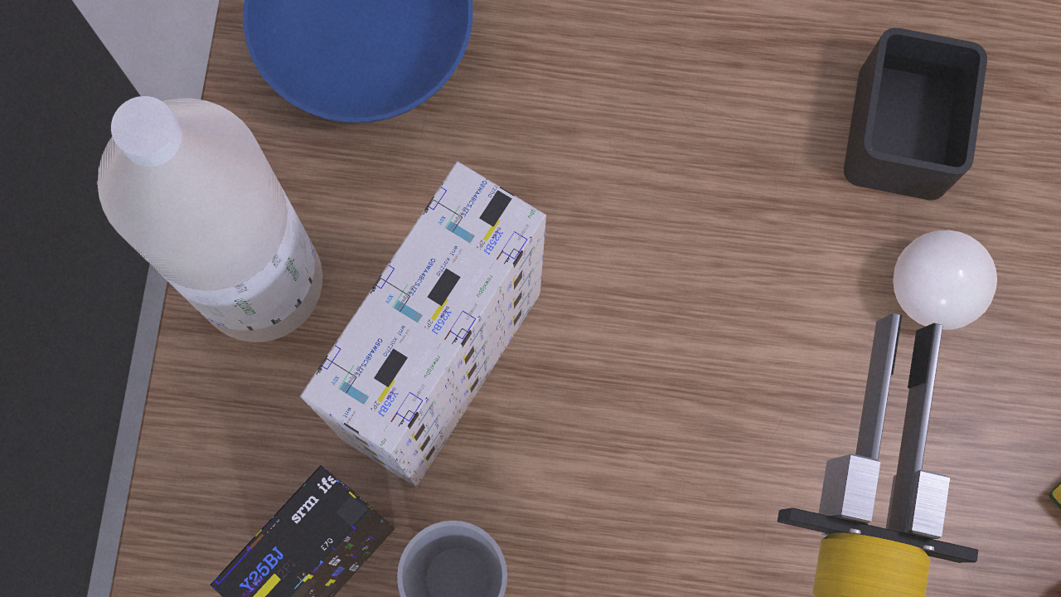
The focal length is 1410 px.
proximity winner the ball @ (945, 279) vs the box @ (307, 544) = box
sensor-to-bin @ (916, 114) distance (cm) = 100.0
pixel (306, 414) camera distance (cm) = 95.0
